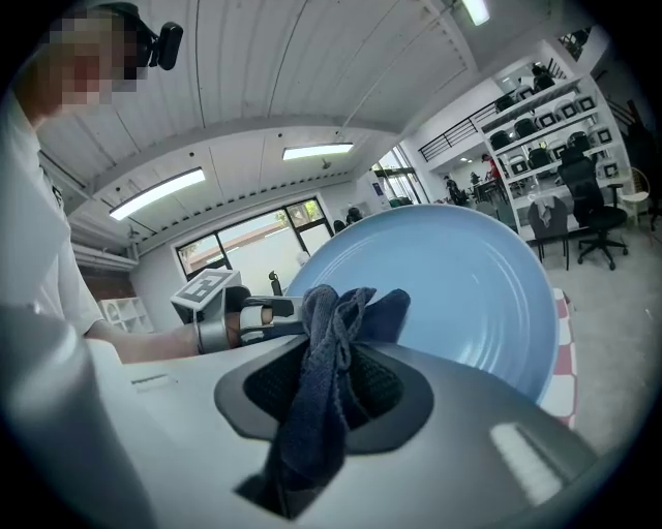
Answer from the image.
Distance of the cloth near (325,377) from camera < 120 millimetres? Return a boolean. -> True
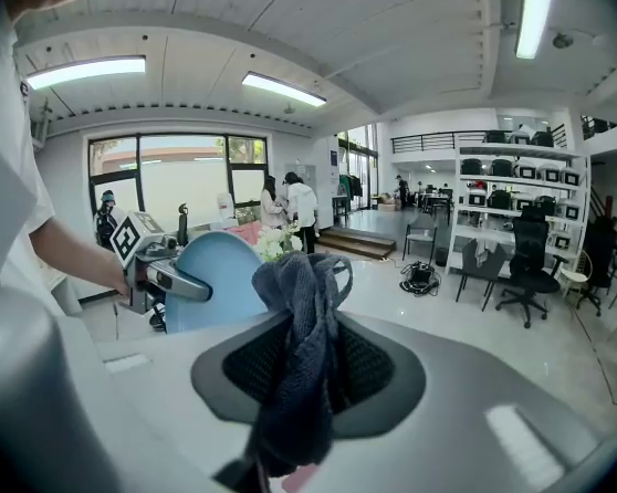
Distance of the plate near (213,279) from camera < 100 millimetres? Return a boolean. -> False
